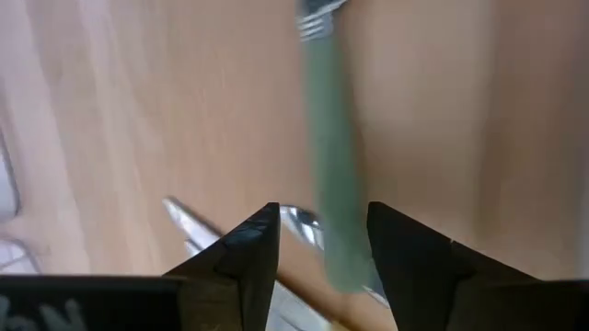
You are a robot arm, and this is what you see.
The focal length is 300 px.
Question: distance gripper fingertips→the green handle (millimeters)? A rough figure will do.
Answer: 22 mm

